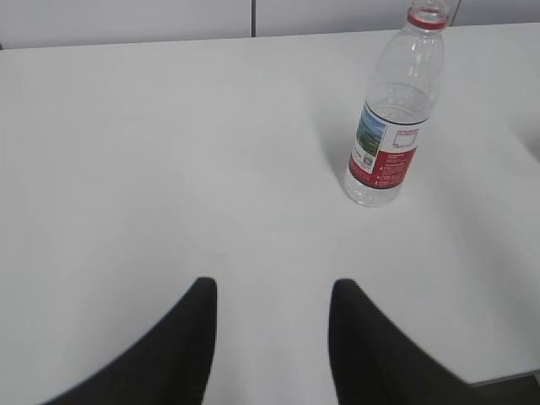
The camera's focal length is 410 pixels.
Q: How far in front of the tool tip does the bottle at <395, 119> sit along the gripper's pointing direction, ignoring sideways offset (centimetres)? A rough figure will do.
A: Approximately 26 cm.
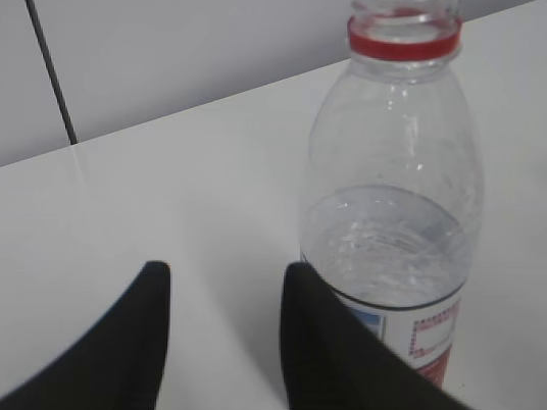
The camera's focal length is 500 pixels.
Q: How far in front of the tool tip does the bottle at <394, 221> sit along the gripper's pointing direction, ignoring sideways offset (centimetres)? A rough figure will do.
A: Approximately 4 cm.
